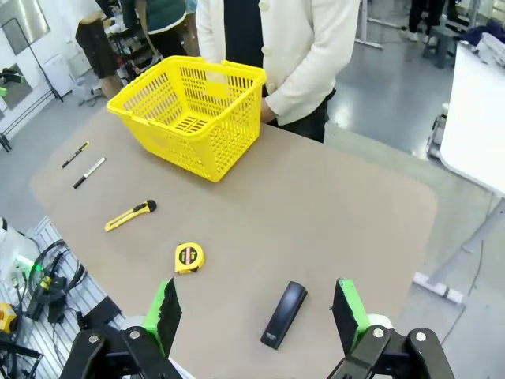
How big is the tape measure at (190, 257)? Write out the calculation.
Actual size ≈ 6.0 cm
Opposite edges: (190, 242), (190, 272)
Apparent size = 272 − 242 = 30 px
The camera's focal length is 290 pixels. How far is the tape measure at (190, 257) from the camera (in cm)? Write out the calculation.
Depth = focal length × actual size ÷ apparent size = 290 × 6.0 ÷ 30 = 58.0 cm
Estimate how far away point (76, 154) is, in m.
0.86
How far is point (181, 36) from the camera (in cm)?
203.8
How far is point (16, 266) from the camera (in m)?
0.69
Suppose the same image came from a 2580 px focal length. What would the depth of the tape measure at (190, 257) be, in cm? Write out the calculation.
Depth = focal length × actual size ÷ apparent size = 2580 × 6.0 ÷ 30 = 516.0 cm
